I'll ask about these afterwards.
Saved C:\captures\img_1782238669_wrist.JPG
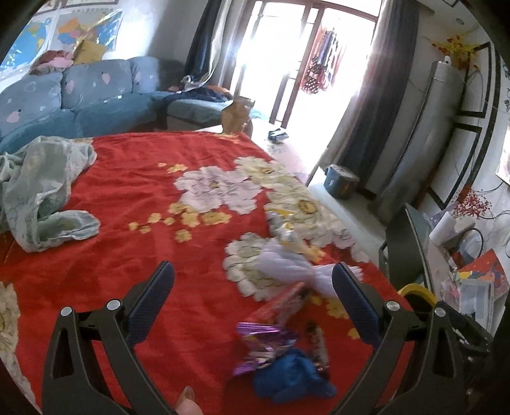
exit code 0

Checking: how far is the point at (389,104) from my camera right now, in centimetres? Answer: 136 cm
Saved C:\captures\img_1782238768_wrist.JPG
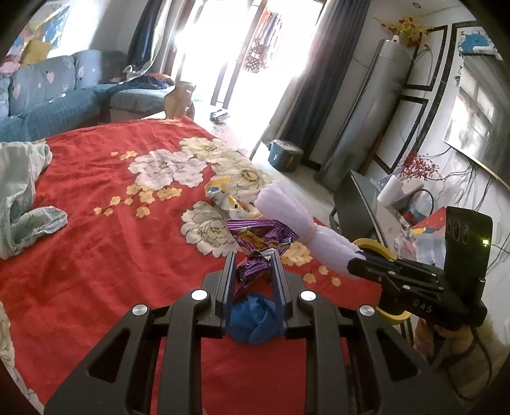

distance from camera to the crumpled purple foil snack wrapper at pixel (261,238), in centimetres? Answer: 15 cm
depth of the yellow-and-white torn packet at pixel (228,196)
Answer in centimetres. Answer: 31 cm
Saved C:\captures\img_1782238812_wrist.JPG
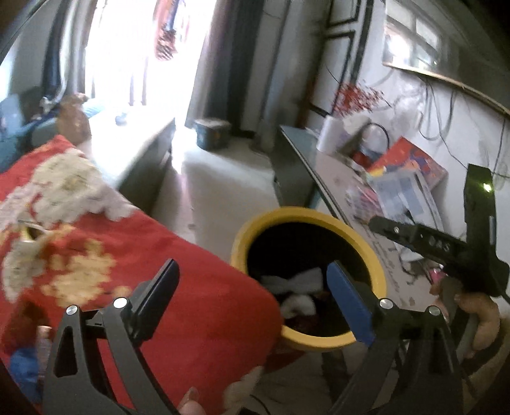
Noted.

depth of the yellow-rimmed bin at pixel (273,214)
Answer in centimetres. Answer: 36 cm
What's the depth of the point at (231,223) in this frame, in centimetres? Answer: 105 cm
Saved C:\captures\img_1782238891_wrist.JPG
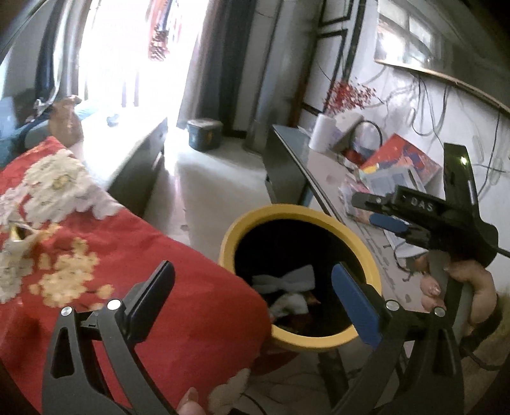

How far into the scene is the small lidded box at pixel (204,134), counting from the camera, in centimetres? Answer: 158 cm
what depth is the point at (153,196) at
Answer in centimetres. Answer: 110 cm
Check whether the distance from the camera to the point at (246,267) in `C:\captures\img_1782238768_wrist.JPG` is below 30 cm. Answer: yep
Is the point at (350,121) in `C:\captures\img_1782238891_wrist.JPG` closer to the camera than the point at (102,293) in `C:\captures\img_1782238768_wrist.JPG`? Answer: nope
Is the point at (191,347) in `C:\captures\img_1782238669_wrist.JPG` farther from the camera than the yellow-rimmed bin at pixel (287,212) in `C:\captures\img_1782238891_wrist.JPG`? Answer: nope
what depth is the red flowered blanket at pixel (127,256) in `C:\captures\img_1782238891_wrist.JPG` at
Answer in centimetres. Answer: 16 cm
